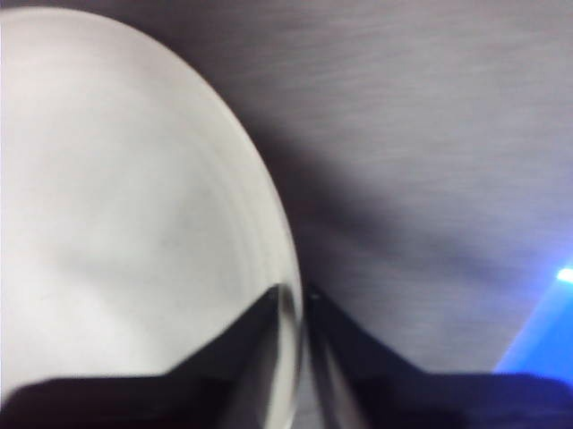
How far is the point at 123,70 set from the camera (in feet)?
0.495

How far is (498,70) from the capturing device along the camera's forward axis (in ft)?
0.463

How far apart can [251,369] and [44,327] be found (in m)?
0.121

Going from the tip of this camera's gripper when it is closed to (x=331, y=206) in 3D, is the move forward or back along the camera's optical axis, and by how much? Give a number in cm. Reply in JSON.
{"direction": "forward", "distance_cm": 2.0}

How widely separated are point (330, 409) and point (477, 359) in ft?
0.256

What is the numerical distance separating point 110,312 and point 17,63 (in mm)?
102

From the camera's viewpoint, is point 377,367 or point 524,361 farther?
point 524,361

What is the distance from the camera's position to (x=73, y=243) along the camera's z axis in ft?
0.533

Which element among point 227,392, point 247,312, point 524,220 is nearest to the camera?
point 227,392

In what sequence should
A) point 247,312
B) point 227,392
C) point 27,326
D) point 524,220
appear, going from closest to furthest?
point 227,392 < point 247,312 < point 524,220 < point 27,326

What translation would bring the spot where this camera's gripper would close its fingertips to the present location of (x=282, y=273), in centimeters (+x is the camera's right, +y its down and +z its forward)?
(-0.4, -0.6, 1.1)

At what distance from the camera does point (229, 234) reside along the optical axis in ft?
0.498

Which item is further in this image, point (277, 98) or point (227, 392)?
point (277, 98)

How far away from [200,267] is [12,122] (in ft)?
0.305

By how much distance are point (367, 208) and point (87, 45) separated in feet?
0.393

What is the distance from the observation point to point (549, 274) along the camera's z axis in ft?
0.470

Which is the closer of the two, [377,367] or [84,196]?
[377,367]

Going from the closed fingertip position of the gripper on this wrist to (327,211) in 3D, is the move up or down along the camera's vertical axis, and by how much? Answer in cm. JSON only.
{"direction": "up", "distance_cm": 2.8}

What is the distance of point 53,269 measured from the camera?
16.4 cm

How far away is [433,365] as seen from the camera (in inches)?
5.93

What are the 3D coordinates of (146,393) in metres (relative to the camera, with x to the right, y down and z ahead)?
(-0.020, 0.024, 0.055)

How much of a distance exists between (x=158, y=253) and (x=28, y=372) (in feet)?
0.257

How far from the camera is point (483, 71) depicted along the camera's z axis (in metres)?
0.142

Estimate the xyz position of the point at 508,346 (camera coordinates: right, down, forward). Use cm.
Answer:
(7.7, 4.7, 14.6)

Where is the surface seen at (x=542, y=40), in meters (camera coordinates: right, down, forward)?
(0.084, -0.059, 0.138)

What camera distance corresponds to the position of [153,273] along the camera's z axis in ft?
0.521

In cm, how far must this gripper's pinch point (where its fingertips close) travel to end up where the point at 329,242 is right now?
3.0
